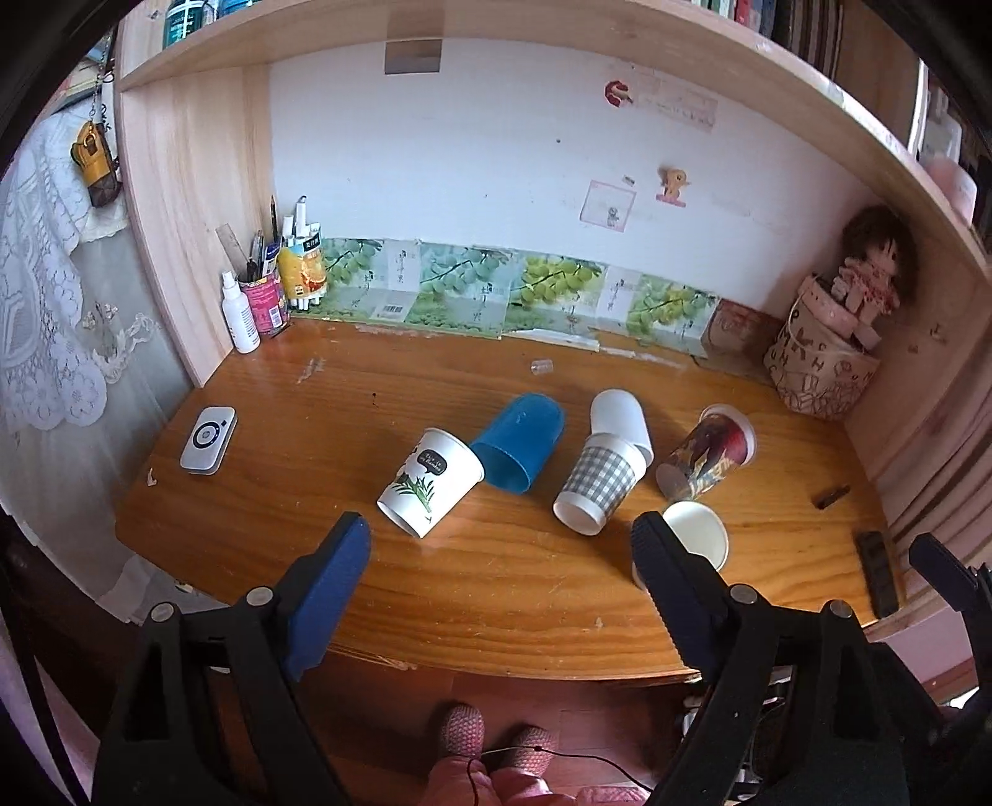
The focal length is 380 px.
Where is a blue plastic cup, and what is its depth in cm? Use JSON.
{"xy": [519, 442], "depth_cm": 35.8}
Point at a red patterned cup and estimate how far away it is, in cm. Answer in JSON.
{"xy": [707, 451], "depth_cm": 36.3}
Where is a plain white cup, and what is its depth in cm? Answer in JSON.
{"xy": [620, 417], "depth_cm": 39.6}
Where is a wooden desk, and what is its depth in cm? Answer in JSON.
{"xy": [433, 595], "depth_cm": 30.2}
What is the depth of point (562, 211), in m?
0.503
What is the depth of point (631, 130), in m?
0.393
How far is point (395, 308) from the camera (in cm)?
58.7
